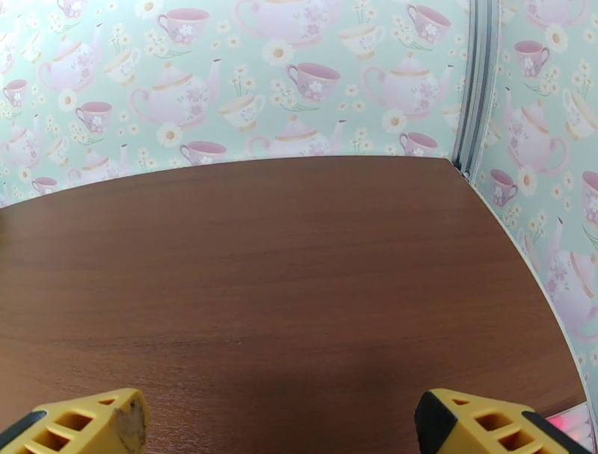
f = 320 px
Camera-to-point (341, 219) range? Approximately 299 millimetres.
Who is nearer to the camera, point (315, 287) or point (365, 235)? Point (315, 287).
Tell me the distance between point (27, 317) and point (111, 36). Approximately 366 millimetres.
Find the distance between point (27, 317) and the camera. Approximately 215 millimetres.
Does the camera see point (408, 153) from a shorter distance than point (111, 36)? No.
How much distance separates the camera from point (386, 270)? Approximately 248 millimetres.
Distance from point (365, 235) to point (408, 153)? Approximately 238 millimetres.
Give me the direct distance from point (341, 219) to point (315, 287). Approximately 88 millimetres.
